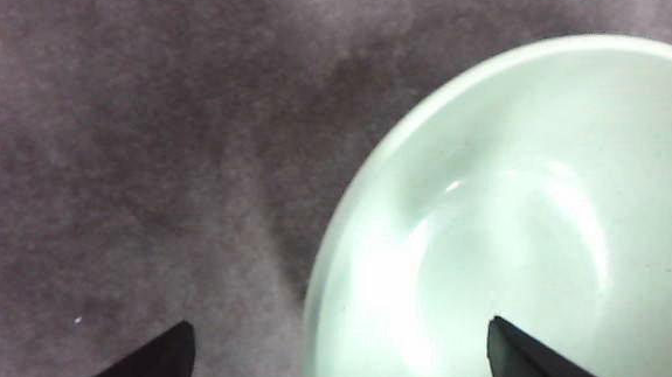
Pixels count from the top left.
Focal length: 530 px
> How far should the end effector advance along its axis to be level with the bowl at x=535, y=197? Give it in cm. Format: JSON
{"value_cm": 5.1}
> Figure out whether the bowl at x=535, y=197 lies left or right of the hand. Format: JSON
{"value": "right"}
